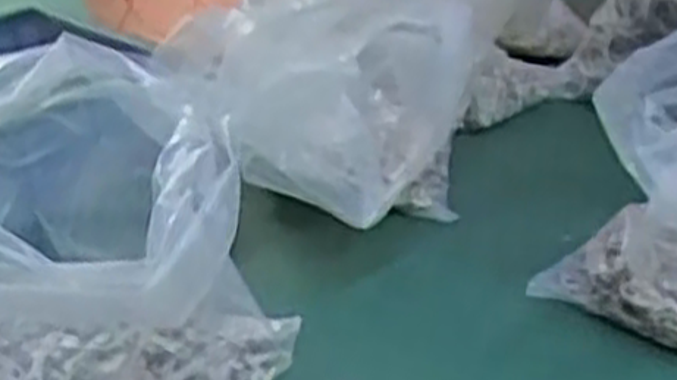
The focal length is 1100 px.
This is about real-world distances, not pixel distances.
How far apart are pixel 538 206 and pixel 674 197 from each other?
7.79 inches

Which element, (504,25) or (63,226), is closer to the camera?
(63,226)

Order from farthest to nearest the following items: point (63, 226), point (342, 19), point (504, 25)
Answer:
point (504, 25), point (342, 19), point (63, 226)

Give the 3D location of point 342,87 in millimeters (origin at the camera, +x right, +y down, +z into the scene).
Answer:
(2, -52, 560)

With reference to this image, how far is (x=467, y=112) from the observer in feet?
2.351

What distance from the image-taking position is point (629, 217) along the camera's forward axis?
0.524 meters

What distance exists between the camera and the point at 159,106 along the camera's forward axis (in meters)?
0.473

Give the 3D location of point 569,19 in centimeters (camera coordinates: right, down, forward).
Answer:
(16.5, -12.2, 79.2)

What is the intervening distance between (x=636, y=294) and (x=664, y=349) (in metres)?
0.029

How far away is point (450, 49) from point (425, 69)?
2.5cm

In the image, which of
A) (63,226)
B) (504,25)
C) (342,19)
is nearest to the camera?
(63,226)

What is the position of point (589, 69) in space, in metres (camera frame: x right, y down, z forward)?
(0.165, -0.079, 0.725)

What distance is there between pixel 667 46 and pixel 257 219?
0.245 metres

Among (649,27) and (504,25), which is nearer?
(649,27)

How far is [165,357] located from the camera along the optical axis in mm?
480

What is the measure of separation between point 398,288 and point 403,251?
0.038 metres

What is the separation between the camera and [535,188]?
673 millimetres

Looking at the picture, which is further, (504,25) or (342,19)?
(504,25)

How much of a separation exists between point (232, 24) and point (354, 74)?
8.1 cm

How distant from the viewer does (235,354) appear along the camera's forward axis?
1.680 ft

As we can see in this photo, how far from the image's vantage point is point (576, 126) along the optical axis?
2.366 ft

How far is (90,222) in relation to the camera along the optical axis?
0.503 m

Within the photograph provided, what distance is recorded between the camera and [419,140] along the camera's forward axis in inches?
24.96
